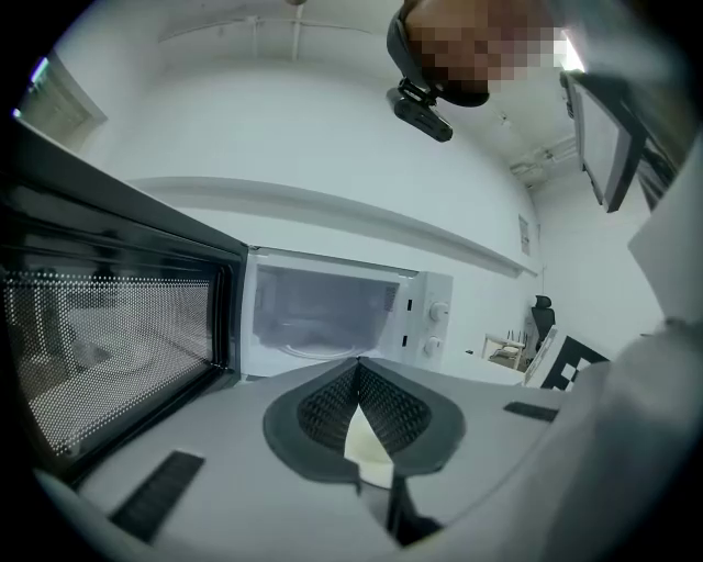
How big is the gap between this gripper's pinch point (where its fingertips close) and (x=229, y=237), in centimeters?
21.2

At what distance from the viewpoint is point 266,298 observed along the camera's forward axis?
0.455 meters

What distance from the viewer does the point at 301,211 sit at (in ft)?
3.281

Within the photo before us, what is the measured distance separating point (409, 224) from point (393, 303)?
3.263 feet

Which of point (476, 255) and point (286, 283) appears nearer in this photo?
point (286, 283)

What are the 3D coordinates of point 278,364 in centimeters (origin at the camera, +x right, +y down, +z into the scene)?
(-13.6, 15.8, 26.6)

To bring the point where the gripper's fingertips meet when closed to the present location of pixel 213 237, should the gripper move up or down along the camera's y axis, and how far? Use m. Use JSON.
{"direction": "up", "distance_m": 0.099}

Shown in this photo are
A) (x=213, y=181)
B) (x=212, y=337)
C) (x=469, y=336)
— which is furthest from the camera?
(x=469, y=336)

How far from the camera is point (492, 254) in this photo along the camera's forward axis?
1.454m

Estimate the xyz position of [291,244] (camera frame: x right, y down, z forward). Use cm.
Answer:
(-38.4, -21.5, 98.5)

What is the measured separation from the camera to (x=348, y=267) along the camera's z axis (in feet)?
0.996

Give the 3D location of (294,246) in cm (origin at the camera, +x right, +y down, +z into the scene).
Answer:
(-36.4, -20.1, 99.0)

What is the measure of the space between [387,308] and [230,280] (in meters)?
0.311

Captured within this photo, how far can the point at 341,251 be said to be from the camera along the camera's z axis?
107.5 centimetres

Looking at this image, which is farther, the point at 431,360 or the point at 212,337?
the point at 431,360

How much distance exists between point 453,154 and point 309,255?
186.2 centimetres

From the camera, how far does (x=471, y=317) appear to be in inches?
56.89

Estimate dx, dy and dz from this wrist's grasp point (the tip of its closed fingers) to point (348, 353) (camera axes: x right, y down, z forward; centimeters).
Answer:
(-1.8, 12.2, 25.3)

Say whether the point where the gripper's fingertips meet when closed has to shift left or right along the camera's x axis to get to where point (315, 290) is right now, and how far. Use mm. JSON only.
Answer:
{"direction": "left", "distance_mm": 134}

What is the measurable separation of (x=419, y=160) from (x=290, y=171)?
99.2cm

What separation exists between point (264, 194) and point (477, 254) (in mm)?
1958

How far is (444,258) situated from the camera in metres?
1.332

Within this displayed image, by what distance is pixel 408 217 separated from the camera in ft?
3.574

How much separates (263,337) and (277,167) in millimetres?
965

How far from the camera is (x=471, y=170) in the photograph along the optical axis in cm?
133.0

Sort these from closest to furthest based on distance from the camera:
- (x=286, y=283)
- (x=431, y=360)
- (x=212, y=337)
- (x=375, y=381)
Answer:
(x=375, y=381) < (x=212, y=337) < (x=431, y=360) < (x=286, y=283)
